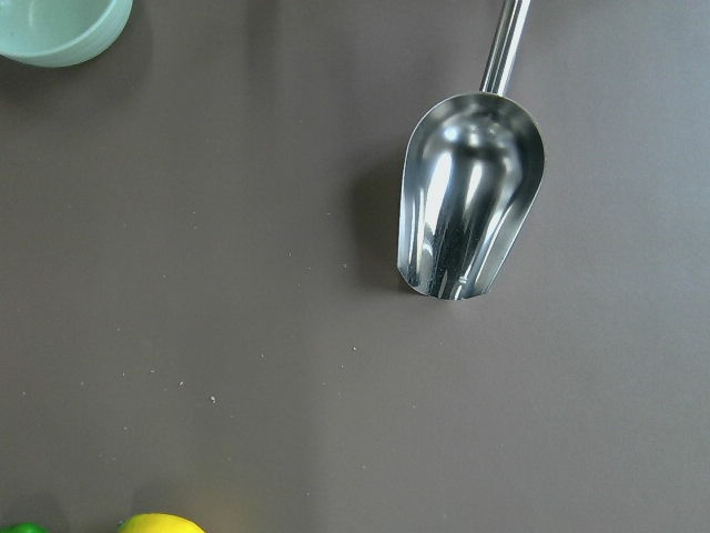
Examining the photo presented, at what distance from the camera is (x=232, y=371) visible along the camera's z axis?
1.272ft

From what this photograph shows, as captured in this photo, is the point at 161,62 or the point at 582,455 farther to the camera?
the point at 161,62

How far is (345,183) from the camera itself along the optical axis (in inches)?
15.68

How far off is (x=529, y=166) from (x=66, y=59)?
34.5 cm

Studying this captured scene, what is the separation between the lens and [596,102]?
39.7 centimetres

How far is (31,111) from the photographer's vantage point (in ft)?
1.356

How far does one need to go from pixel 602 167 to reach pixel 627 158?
0.066ft

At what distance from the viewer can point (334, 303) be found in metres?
0.390

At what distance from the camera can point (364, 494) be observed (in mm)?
376

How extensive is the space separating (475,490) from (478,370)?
0.283 ft

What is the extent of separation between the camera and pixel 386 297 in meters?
0.389

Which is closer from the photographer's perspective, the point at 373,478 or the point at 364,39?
the point at 373,478

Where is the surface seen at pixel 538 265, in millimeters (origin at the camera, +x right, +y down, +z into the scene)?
(137, 1, 387)

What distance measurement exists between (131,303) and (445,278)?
0.240 m

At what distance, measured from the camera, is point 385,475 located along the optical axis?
37.6 centimetres

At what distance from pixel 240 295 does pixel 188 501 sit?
0.156 meters

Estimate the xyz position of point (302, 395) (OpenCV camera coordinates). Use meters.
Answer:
(-0.040, 0.098, 0.384)

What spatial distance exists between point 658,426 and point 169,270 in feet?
1.256

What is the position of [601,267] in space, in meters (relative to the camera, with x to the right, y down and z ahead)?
(0.184, 0.002, 0.385)

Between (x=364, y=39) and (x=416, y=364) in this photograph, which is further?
(x=364, y=39)

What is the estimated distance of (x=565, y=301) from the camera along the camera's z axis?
384 mm
